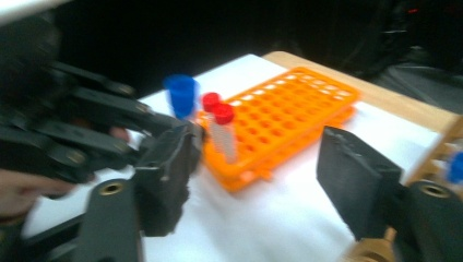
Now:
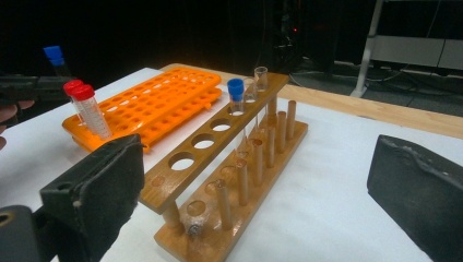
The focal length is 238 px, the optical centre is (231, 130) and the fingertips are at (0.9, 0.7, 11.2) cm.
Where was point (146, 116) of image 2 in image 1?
[276, 137]
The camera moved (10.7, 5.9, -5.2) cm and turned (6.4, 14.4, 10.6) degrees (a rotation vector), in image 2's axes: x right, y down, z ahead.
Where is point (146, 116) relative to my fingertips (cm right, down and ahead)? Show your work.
In image 1: (276, 137)
Lens distortion: small
Corrected for the turn = (276, 137) rotated by (-6.4, -14.4, -10.6) degrees = (219, 161)
Shift in x = 219 − 146 = 73 px
Pixels from centre = 219 − 231 = -12 px
Depth = (focal length × move right − pixels from centre × move ahead) ÷ shift = (238 × 10.7 − (-12) × (-5.2)) ÷ 73 = (2546.6 − 62.4) ÷ 73 = 2484.2 ÷ 73 = 34.0 cm
Right of the camera = (x − centre x) × depth ÷ focal length = (146 − 231) × 34.0 ÷ 238 = -12.1 cm
Down from the camera = (y − centre y) × depth ÷ focal length = (116 − 130) × 34.0 ÷ 238 = -2.0 cm
From the fingertips = (right, down, depth) − fingertips = (-12.1, -2.0, 34.0) − (0.9, 0.7, 11.2) = (-13.0, -2.7, 22.8) cm
Between the fingers? no
